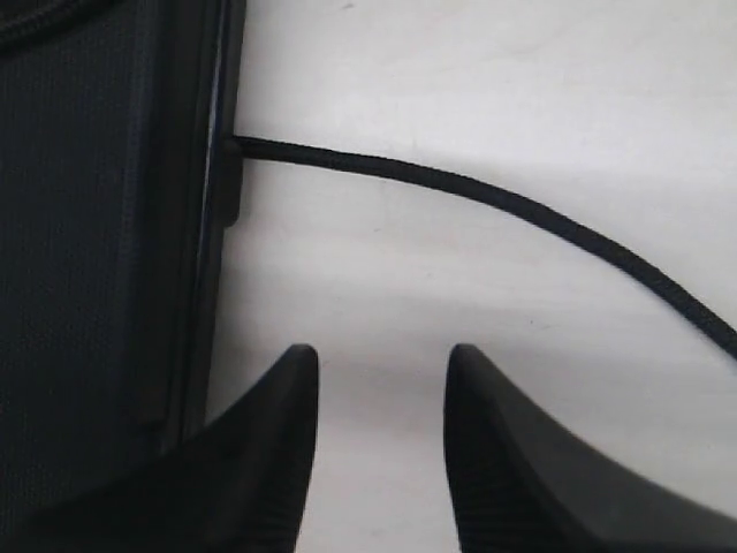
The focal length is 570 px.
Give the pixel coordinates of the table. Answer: (475, 248)
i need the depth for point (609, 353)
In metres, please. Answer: 0.192
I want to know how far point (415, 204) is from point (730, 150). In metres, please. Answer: 0.100
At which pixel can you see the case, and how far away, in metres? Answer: (105, 229), 0.153 metres
